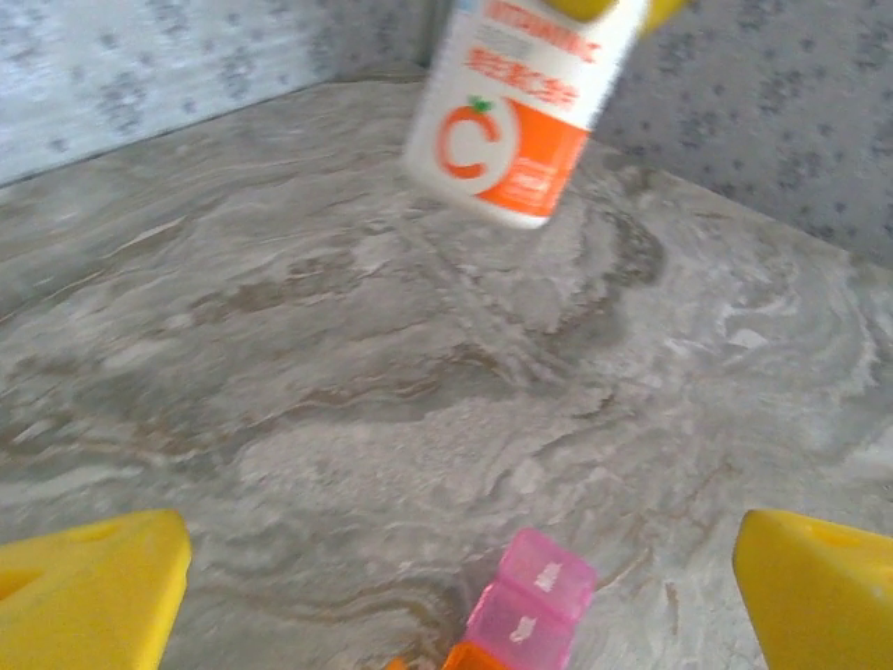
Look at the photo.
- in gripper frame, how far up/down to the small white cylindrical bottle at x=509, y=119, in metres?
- Up by 0.062 m.
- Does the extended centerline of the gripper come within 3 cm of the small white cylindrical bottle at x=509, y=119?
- No.
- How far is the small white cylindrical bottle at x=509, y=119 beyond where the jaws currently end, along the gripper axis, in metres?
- Approx. 0.068 m.
